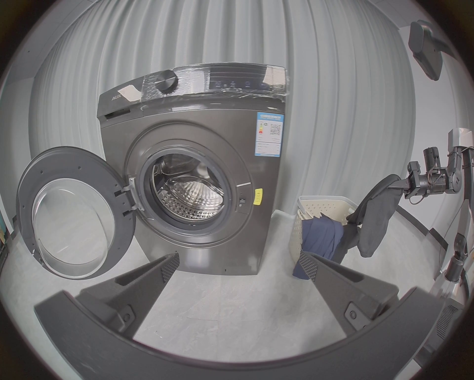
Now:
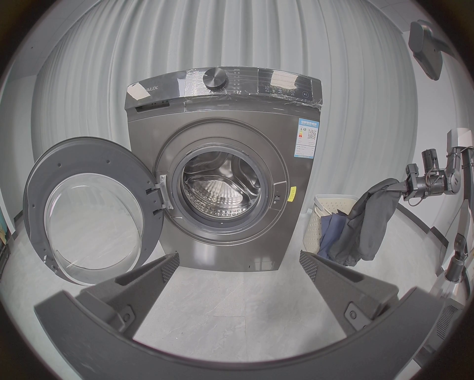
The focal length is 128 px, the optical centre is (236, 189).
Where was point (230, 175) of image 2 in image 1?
[207, 176]
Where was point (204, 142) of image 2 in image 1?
[163, 144]
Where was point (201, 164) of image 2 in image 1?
[178, 165]
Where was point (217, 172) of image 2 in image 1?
[195, 173]
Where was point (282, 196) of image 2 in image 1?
[248, 199]
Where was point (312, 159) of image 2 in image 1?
[278, 157]
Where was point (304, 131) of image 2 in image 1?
[265, 127]
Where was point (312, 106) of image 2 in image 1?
[272, 97]
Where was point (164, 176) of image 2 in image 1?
[132, 178]
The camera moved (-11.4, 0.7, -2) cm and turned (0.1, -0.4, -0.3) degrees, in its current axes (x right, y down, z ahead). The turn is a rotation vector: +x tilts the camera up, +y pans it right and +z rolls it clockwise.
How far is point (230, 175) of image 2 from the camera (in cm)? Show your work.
Match in image 1: (207, 176)
Lens distortion: small
Corrected for the turn = (207, 176) rotated by (-0.1, 0.4, 0.3) degrees = (208, 176)
Shift in x = 208 − 230 = -22 px
Pixels from centre = 208 − 236 = -28 px
Depth = (focal length × move right − pixels from centre × move ahead) ÷ shift = (128 × (-11.4) − (-28) × (-2)) ÷ (-22) = (-1459.2 − 56) ÷ (-22) = -1515.2 ÷ (-22) = 68.9 cm
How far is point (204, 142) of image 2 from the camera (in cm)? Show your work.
Match in image 1: (163, 144)
Lens distortion: too large to triangulate
Estimated depth ≈ 34.4 cm
